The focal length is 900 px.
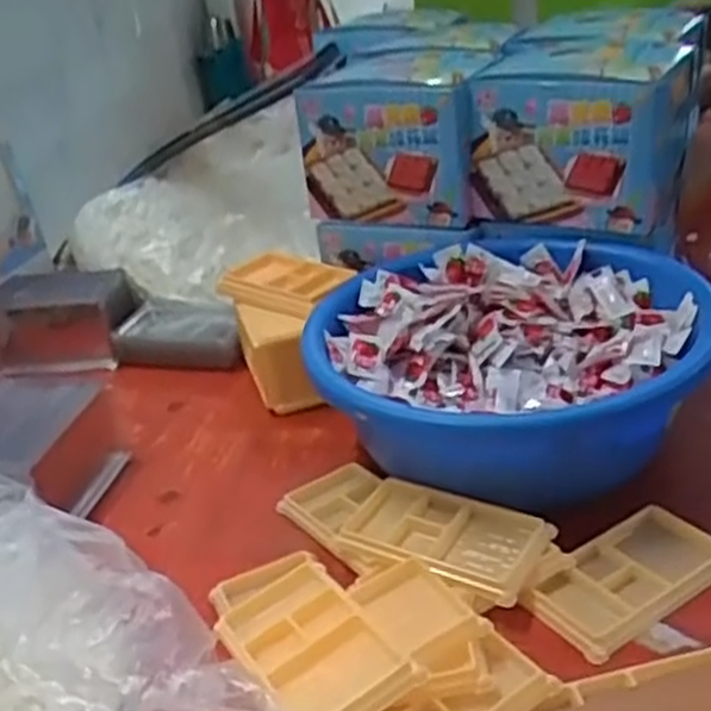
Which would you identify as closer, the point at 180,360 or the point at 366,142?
the point at 366,142

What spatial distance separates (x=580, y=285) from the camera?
2.613 feet

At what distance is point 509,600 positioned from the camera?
0.570m

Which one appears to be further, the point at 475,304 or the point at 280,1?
the point at 280,1

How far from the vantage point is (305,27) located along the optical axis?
61.17 inches

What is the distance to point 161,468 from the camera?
0.793 m

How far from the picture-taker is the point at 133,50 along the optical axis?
136.8 cm

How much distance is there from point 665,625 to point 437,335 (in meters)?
0.295

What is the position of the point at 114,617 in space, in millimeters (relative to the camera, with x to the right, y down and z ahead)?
(-144, 157, 536)

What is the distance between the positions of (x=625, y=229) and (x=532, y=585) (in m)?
0.356

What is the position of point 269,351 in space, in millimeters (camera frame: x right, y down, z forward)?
(-77, -3, 807)

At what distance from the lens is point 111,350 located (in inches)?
38.49

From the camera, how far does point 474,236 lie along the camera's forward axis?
0.858 metres

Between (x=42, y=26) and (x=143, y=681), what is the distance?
100.4 centimetres

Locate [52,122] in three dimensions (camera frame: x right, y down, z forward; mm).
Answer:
(-419, -323, 1264)

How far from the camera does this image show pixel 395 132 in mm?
819

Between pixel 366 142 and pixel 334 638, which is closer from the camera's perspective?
pixel 334 638

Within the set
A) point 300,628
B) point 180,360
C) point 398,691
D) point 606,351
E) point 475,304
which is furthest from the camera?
point 180,360

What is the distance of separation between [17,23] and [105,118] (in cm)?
18.6

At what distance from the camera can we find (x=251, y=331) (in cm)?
86.0

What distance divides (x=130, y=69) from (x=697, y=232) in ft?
2.791

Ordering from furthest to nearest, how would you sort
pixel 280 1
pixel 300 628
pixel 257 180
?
pixel 280 1
pixel 257 180
pixel 300 628

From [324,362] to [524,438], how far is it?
18.1 cm
